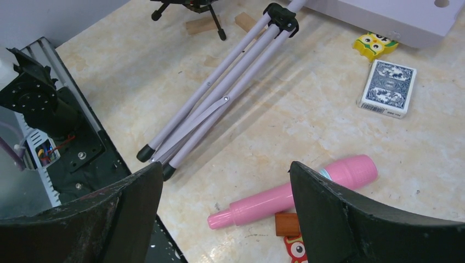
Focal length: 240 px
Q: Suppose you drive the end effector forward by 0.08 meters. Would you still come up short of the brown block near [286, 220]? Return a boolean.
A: False
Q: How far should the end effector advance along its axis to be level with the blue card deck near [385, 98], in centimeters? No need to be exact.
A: Around 20 centimeters.
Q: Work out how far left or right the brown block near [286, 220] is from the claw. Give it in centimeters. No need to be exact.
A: Right 7 centimeters.
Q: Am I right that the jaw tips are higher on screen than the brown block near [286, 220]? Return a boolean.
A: True.
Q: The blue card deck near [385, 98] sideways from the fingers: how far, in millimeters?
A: Right 242 millimeters.
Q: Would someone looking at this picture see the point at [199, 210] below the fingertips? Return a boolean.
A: True.
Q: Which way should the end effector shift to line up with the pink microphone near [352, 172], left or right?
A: Right.
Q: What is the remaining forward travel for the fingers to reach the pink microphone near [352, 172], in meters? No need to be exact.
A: Around 0.08 meters.
